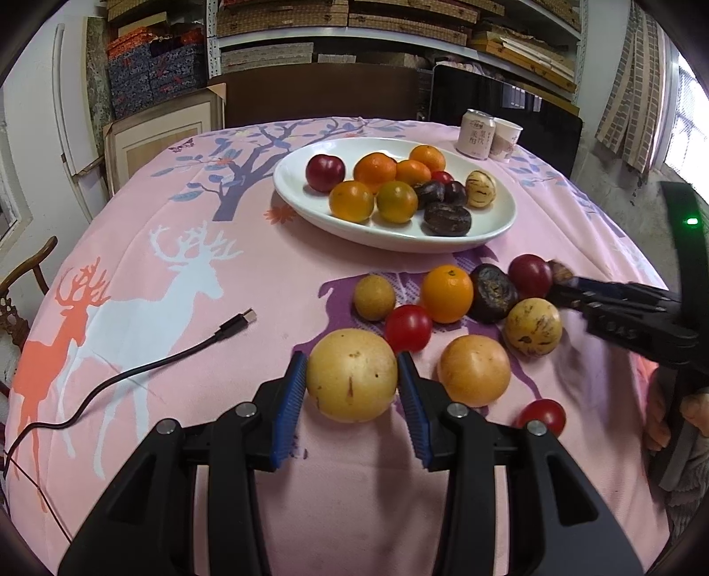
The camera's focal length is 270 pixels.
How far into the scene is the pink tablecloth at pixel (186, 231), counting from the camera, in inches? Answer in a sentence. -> The distance from the camera to the pink tablecloth at pixel (186, 231) is 9.1 in.
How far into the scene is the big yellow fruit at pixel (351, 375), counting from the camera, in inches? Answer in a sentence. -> The distance from the camera to the big yellow fruit at pixel (351, 375) is 4.0 in.
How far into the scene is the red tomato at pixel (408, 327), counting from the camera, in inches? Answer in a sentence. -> The distance from the camera to the red tomato at pixel (408, 327) is 5.8 in.
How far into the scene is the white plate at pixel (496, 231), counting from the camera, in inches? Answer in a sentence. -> The distance from the camera to the white plate at pixel (496, 231) is 7.5 in.
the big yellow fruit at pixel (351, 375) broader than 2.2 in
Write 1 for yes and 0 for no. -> 0
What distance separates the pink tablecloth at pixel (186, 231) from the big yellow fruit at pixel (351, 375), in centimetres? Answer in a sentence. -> The straight-line distance between the pink tablecloth at pixel (186, 231) and the big yellow fruit at pixel (351, 375) is 22.7 cm.
